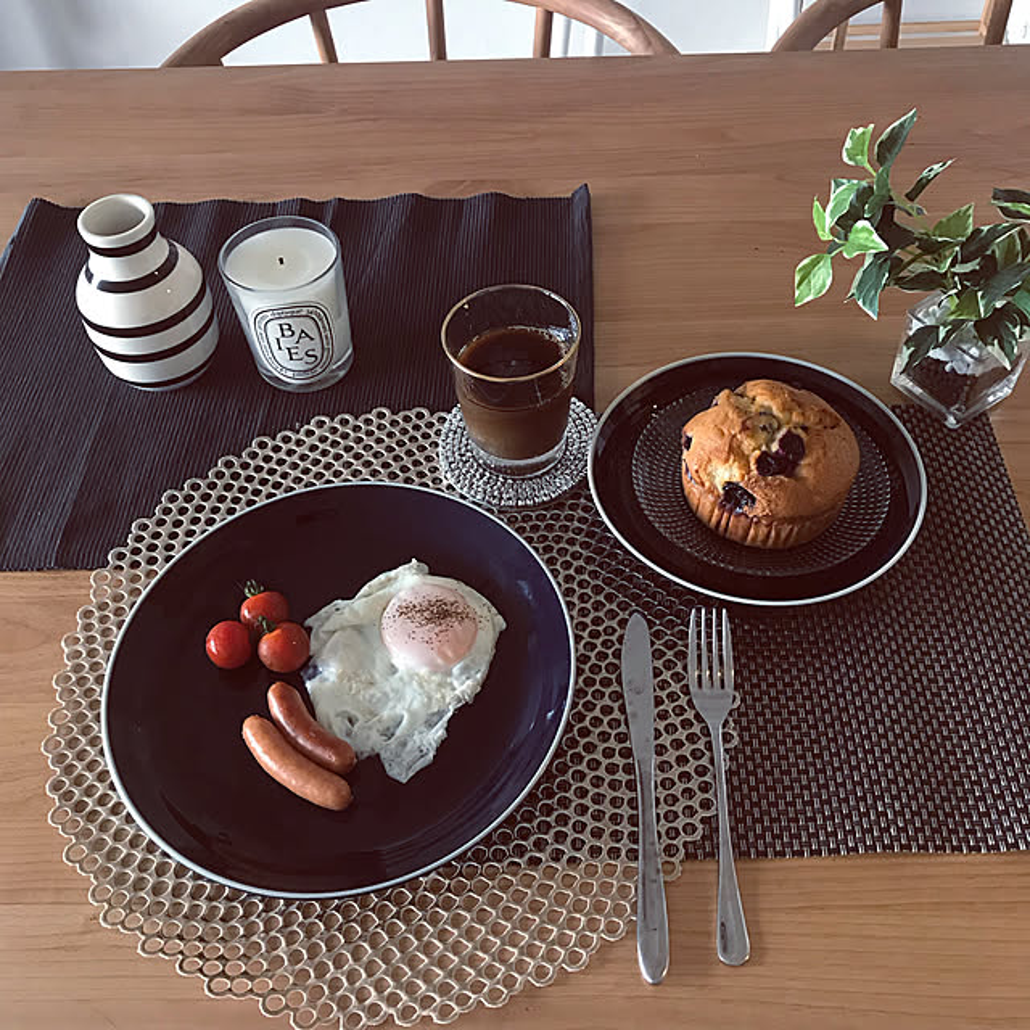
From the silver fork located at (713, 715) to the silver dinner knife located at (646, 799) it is 0.063 m.
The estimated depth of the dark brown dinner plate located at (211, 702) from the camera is 0.829 m.
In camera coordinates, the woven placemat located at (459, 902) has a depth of 0.763 m.
